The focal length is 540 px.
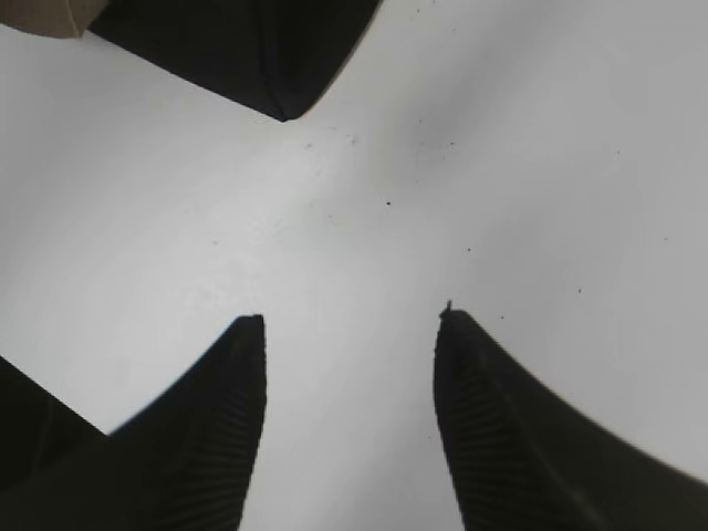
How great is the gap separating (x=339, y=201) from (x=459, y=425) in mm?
196

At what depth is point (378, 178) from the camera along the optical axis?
0.930 ft

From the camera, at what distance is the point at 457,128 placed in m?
0.28

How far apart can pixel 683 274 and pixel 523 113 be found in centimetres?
11.4

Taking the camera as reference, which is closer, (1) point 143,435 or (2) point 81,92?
(1) point 143,435

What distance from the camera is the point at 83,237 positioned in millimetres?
306

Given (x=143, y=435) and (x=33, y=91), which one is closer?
(x=143, y=435)

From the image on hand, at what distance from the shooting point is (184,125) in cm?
29.0

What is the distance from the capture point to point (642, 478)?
0.210ft

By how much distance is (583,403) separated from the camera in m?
0.28

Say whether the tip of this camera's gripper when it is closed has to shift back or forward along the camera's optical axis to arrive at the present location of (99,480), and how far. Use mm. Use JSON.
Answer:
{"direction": "back", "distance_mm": 58}

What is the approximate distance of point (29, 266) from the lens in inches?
12.20

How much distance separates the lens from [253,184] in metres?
0.29

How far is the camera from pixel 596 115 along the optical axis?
27.5 centimetres

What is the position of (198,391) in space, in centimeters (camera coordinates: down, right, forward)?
(2.3, -2.5, 8.5)

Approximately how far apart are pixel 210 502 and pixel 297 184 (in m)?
0.22

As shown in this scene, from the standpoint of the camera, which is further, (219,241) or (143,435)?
(219,241)

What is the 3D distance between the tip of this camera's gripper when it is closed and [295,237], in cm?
17.4

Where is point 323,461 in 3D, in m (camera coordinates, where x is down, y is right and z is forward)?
(0.118, -0.018, 0.298)

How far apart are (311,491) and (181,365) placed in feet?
0.33

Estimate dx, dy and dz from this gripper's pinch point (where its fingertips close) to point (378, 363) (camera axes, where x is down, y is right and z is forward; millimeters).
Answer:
(38, 13, 171)

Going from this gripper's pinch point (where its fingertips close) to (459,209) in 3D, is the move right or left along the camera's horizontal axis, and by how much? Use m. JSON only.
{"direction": "right", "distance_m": 0.055}

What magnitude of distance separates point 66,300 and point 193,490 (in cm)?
27.7

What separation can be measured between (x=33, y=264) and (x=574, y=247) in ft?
0.97

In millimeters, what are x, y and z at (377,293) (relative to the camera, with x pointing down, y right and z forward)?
(26, 11, 288)
